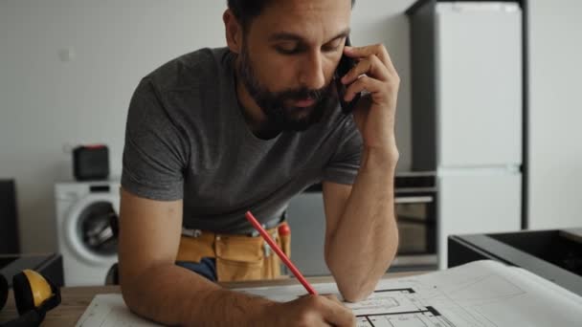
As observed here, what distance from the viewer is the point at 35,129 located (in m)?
3.39

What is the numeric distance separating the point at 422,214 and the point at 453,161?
0.40 metres

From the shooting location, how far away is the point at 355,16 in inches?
138

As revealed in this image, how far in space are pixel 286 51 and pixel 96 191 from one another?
8.20ft

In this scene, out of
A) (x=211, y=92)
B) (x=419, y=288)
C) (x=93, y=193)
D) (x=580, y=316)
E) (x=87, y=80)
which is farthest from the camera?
(x=87, y=80)

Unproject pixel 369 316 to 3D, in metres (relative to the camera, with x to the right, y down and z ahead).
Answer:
(0.11, 0.22, 0.64)

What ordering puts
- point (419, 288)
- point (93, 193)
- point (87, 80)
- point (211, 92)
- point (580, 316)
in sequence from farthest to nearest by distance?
1. point (87, 80)
2. point (93, 193)
3. point (211, 92)
4. point (419, 288)
5. point (580, 316)

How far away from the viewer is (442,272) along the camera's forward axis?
2.55 ft

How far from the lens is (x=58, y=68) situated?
338 centimetres

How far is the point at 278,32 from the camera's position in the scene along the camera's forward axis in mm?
744

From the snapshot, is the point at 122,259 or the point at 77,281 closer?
the point at 122,259

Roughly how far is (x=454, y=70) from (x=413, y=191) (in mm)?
828

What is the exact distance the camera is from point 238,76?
93cm

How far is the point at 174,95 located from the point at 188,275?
352 millimetres

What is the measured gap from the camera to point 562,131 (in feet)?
11.7

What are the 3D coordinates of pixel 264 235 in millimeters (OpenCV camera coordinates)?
(-36, 99, 610)

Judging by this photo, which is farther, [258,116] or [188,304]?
[258,116]

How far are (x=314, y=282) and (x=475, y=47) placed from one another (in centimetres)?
252

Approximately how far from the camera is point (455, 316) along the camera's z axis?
0.62 m

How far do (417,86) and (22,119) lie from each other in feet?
9.83

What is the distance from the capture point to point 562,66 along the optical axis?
3541 millimetres

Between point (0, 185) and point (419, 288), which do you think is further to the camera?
point (0, 185)

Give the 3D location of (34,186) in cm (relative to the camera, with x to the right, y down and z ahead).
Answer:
(-195, 18, 339)
